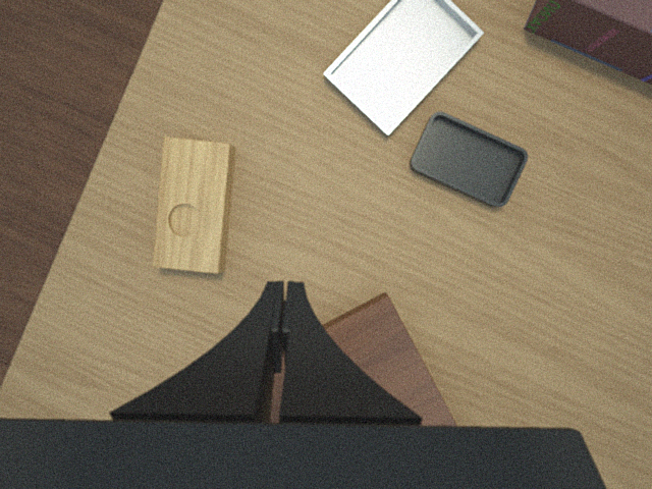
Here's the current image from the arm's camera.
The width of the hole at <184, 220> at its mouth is 0.9 inches.
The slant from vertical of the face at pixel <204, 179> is 90°.
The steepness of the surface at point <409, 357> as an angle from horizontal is 0°.
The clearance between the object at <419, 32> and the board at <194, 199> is 3.1 inches.
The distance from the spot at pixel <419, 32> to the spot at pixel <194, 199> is 7.4 inches.
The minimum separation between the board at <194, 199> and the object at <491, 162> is 4.7 inches.
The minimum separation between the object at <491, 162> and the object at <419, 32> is 0.5 inches.
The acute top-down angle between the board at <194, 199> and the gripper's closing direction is 85°.
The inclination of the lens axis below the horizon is 88°.
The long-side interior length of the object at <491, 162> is 2.6 inches.
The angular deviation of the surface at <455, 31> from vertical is 89°.
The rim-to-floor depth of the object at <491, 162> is 0.3 inches.
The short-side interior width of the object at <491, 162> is 1.5 inches.
